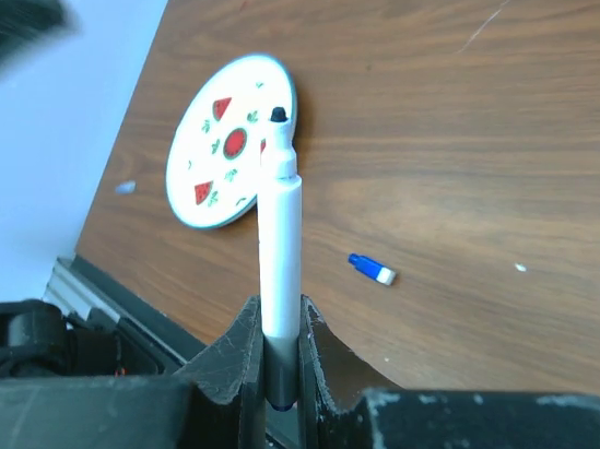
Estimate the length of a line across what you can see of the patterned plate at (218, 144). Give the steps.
Physical size ≈ 20.7 cm
Edge pixels: (183, 222), (275, 59)
Apparent size = √((275 - 183)² + (222 - 59)²) = 187 px
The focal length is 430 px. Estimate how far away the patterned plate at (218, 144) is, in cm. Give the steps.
Distance from the camera = focal length · physical size / apparent size = 430 · 20.7 / 187 = 47.6 cm
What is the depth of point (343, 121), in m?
0.40
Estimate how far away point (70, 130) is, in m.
0.70
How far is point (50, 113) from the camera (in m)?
0.68
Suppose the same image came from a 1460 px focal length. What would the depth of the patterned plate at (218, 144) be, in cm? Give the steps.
Distance from the camera = focal length · physical size / apparent size = 1460 · 20.7 / 187 = 161.6 cm
